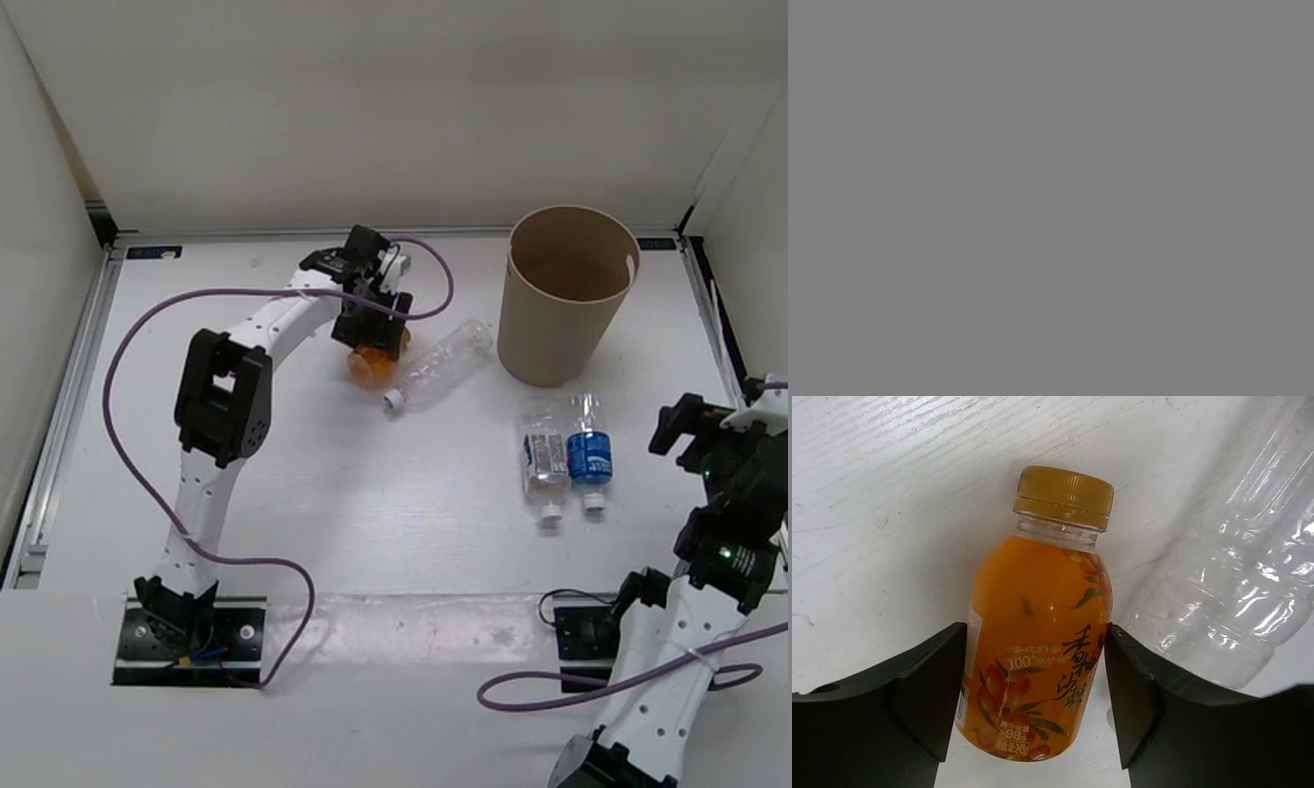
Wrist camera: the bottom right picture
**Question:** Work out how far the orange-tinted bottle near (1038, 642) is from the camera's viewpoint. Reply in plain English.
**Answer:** The orange-tinted bottle near (1038, 642) has a depth from the camera of 0.114 metres.

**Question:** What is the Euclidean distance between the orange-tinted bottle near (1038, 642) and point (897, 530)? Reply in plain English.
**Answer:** Measured in 3D, the distance from the orange-tinted bottle near (1038, 642) to point (897, 530) is 0.092 metres.

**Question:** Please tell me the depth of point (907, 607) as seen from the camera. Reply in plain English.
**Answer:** From the look of it, point (907, 607) is 0.171 metres from the camera.

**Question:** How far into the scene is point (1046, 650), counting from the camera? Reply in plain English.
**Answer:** The distance from the camera to point (1046, 650) comes out to 0.115 metres.

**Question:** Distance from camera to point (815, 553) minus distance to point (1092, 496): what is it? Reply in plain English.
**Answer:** The camera's distance to point (815, 553) is greater than its distance to point (1092, 496) by 0.034 metres.

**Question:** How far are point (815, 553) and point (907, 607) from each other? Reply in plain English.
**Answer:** From point (815, 553) to point (907, 607) it is 0.049 metres.

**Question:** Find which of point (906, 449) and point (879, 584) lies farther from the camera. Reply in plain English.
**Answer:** Between point (906, 449) and point (879, 584), the one lying at greater depth is point (879, 584).

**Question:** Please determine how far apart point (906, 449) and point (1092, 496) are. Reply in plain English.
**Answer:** The distance from point (906, 449) to point (1092, 496) is 0.085 metres.

